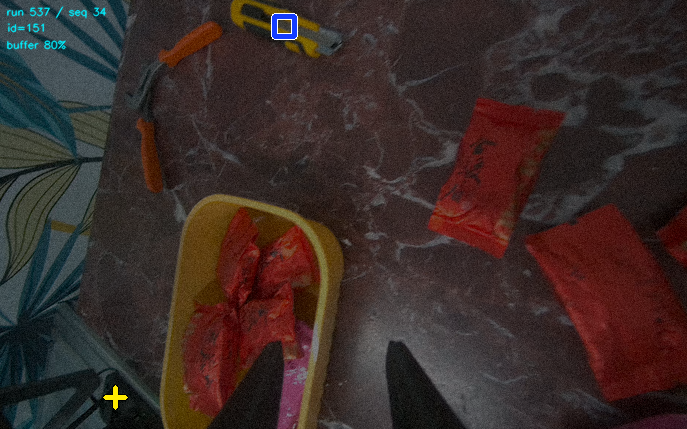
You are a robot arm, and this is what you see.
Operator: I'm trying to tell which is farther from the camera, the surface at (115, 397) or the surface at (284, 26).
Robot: surface at (115, 397)
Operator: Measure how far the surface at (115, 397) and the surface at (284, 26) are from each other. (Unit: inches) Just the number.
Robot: 21.4
